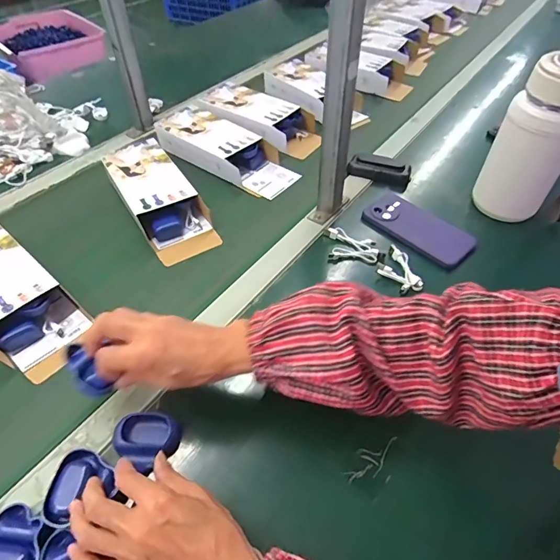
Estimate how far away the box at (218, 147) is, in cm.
73.8
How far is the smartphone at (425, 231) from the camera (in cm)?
60.7
